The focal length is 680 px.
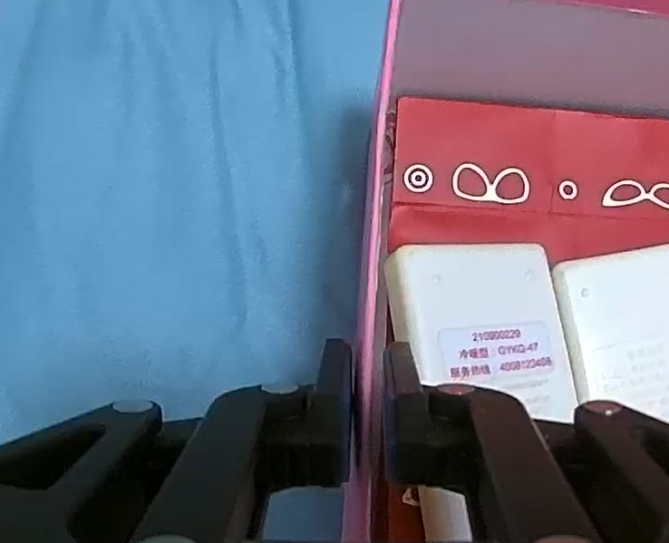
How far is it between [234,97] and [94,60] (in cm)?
6.8

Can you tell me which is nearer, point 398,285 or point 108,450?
point 108,450

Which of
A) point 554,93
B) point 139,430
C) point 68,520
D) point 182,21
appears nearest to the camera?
point 68,520

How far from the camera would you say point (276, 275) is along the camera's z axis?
0.803 ft

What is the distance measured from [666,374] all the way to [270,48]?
205 millimetres

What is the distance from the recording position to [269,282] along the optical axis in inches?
9.61

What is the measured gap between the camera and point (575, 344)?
20.1 centimetres

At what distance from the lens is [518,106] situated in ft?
0.768

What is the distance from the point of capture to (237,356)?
23.4 centimetres

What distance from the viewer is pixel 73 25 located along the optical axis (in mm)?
282

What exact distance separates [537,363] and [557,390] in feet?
0.034

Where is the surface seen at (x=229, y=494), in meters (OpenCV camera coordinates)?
(-0.012, 0.026, 0.074)

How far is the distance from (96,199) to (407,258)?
12.7 centimetres

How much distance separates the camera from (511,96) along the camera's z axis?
9.10 inches

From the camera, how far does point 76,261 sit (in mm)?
243

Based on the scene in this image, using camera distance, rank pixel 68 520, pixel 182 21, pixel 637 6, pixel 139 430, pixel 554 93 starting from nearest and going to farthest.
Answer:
1. pixel 68 520
2. pixel 139 430
3. pixel 637 6
4. pixel 554 93
5. pixel 182 21

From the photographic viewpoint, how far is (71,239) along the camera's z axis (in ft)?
0.805

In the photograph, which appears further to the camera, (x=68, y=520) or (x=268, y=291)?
(x=268, y=291)

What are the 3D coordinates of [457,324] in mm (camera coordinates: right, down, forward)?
(36, 16, 196)

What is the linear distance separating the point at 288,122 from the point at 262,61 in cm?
3.4

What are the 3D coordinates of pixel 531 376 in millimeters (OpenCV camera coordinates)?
(58, 32, 195)

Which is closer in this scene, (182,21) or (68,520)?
(68,520)

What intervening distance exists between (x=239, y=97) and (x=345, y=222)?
7.1 centimetres
